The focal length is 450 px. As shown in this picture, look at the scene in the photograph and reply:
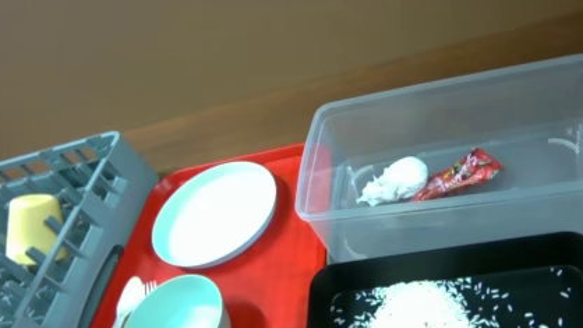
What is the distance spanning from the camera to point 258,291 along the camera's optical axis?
0.521 metres

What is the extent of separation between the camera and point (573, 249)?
388mm

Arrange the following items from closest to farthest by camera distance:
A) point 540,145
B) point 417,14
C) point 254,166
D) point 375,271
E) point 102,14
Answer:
1. point 375,271
2. point 540,145
3. point 254,166
4. point 417,14
5. point 102,14

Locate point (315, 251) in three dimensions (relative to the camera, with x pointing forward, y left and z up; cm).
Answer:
(53.1, -3.0, -10.4)

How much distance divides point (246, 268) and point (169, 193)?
0.755ft

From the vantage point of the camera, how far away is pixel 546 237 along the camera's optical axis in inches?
15.48

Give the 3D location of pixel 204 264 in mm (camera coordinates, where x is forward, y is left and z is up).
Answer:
(567, 107, -125)

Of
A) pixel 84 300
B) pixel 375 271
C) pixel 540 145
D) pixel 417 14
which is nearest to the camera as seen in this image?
pixel 375 271

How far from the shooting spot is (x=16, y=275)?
0.672 metres

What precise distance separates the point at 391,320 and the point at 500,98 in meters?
0.276

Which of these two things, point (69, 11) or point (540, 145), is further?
point (69, 11)

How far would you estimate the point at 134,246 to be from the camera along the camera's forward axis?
653mm

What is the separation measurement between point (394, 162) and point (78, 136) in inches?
27.95

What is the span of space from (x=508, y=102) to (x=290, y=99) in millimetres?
395

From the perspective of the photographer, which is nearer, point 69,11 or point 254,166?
point 254,166

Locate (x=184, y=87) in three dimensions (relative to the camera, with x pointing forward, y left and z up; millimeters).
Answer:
(875, 196, 142)

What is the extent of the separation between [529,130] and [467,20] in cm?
27.8

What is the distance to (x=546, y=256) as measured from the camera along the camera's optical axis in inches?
15.86

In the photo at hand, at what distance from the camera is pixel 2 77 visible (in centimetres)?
91.4

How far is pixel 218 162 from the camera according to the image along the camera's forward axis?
72.8 centimetres

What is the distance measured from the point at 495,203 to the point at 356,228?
13.5cm

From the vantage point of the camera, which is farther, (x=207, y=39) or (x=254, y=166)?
(x=207, y=39)

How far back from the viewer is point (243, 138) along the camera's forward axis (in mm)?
771
